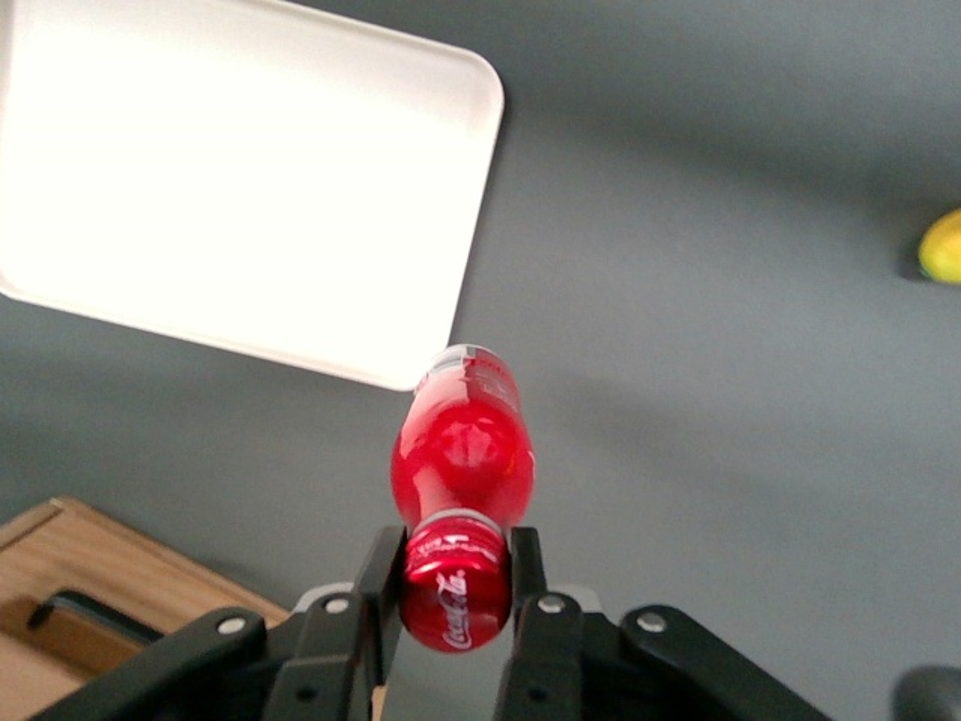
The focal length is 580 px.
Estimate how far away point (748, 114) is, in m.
0.449
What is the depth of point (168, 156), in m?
0.450
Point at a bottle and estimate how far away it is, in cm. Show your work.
Location: (461, 461)
Edges: (395, 497), (529, 497)
Size in the image = 529 - 395 = 134 px
Physical size ≈ 4.2 cm
Distance = focal length * physical size / size in the image = 580 * 4.2 / 134 = 18.2 cm
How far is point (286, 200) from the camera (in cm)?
45.8
